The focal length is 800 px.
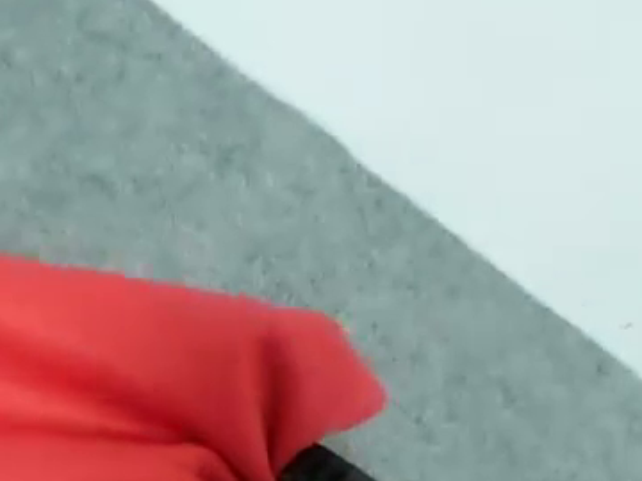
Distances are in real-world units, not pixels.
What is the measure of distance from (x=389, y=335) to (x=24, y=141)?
0.17m

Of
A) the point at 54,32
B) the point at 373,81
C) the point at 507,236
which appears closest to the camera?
the point at 54,32

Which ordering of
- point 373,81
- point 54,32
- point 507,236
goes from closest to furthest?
point 54,32, point 373,81, point 507,236

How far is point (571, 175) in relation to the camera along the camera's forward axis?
374mm

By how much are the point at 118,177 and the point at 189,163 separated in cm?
3.4

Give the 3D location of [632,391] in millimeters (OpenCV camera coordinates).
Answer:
(175, 85, 449)

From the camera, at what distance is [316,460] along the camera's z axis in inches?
4.84

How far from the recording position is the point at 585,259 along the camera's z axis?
1.338 ft

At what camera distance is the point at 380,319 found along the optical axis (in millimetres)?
364

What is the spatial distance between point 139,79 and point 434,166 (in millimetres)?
142

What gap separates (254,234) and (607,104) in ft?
0.52

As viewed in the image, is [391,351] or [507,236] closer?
[391,351]

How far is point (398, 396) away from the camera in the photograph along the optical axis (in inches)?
13.87

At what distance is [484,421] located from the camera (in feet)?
1.24

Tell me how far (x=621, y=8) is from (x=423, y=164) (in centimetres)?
11.2

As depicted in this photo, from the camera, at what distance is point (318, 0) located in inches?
13.47

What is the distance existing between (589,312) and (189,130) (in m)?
0.24

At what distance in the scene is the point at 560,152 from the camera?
0.37 metres

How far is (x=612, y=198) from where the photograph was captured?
37.8 centimetres

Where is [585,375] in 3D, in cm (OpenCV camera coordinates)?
(14.3, 7.3, 43.3)

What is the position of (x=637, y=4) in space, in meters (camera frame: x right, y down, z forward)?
(0.118, -0.087, 0.310)

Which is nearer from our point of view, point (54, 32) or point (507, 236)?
point (54, 32)

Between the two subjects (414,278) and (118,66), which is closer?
(118,66)
